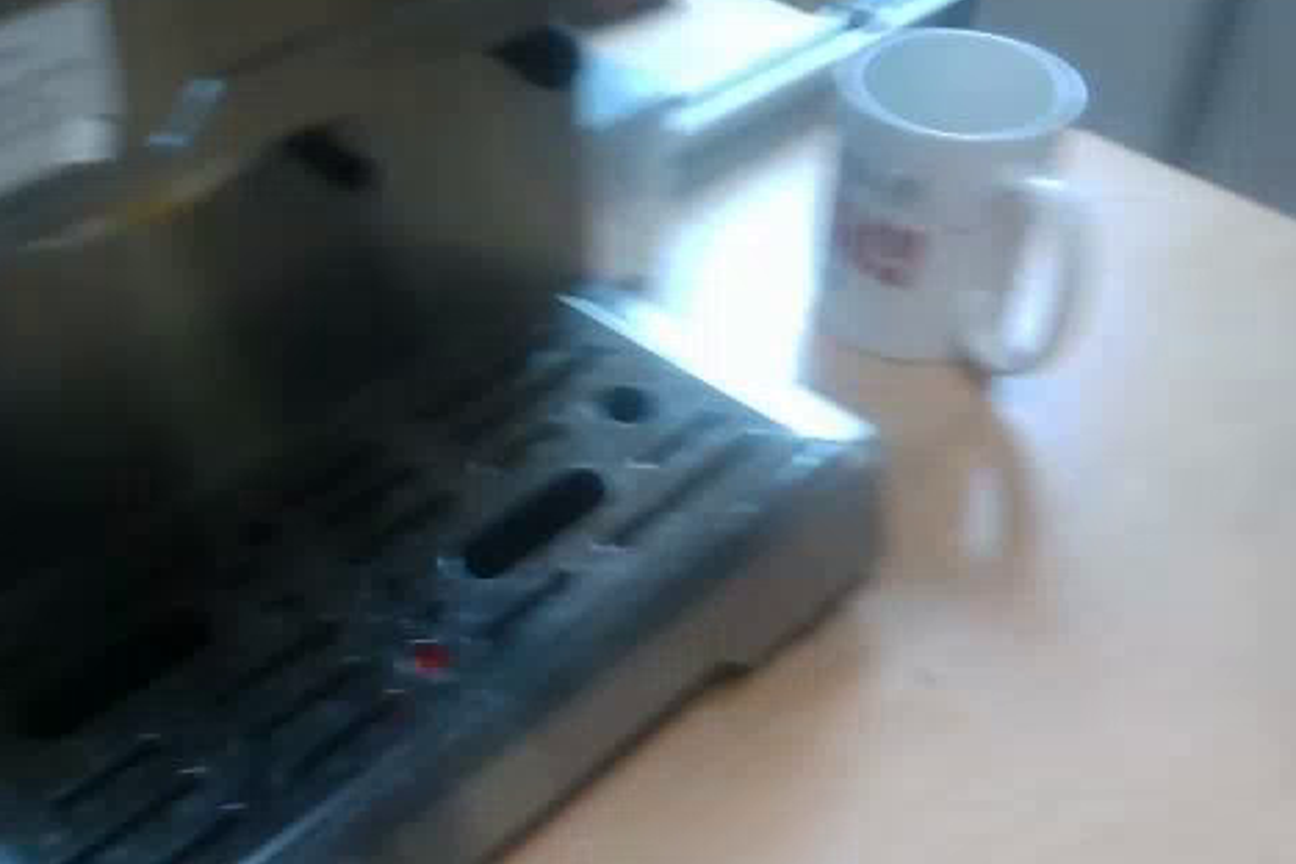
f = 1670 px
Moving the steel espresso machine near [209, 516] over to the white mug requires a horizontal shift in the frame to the right.
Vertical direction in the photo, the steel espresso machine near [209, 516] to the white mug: up.
